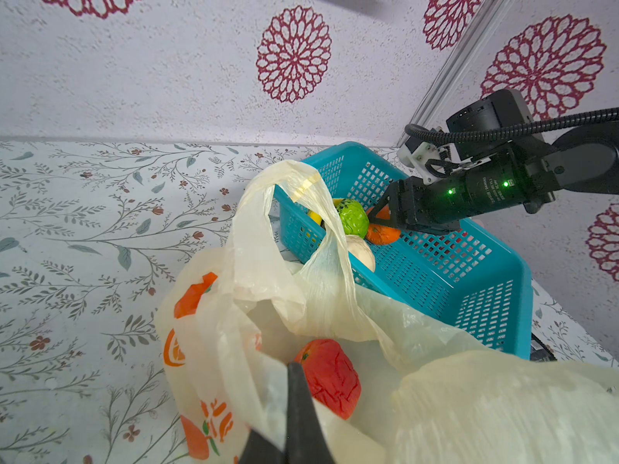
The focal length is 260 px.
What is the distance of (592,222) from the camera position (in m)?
0.580

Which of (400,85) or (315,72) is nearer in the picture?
(315,72)

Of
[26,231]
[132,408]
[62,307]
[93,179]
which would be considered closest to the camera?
[132,408]

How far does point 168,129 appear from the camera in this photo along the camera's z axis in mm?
509

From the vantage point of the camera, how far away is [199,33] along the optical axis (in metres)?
0.429

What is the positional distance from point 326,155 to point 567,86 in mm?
543

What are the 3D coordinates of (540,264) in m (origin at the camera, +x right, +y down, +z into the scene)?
(0.536, 0.071, 0.655)

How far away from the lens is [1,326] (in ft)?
0.758

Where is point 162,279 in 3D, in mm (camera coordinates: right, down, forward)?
(-191, 57, 319)

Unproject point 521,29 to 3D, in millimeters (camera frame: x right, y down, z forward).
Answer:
(476, -429, 628)

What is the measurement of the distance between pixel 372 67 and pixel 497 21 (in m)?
0.313

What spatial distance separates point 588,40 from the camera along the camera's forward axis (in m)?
0.551

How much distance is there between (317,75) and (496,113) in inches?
15.97

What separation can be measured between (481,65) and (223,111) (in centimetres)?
66.5

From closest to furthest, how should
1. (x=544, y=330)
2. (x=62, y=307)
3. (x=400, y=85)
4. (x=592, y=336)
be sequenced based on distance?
(x=62, y=307), (x=544, y=330), (x=592, y=336), (x=400, y=85)

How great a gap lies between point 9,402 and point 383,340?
1.096ft

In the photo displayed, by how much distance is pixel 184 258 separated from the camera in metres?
0.348

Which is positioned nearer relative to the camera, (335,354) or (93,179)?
(335,354)

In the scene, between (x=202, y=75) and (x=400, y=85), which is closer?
(x=202, y=75)

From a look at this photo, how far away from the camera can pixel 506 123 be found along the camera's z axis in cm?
29.8

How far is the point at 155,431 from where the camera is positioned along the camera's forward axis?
0.229 metres

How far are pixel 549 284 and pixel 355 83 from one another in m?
0.635

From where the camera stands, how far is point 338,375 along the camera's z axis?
0.814 ft
